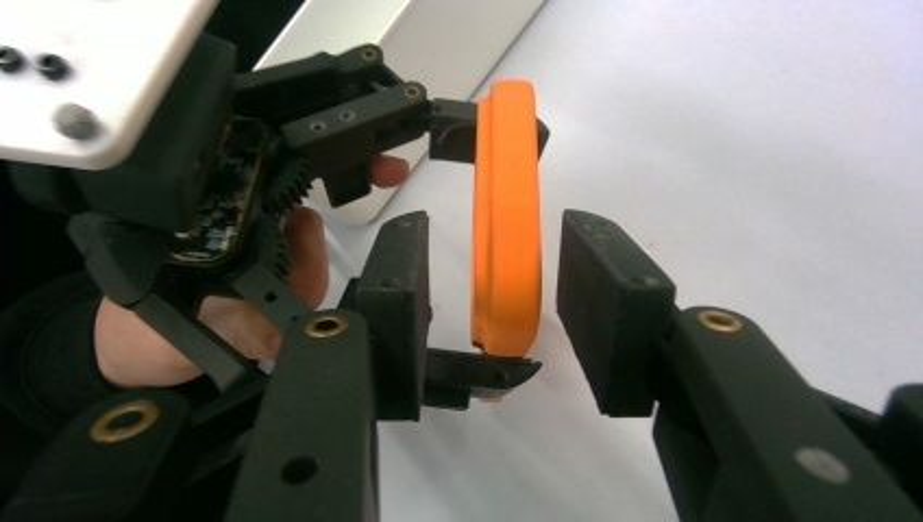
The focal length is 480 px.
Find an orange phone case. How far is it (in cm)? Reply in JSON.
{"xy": [508, 209], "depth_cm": 11.4}
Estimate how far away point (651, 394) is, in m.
0.083
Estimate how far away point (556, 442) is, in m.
0.246
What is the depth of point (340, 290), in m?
0.352
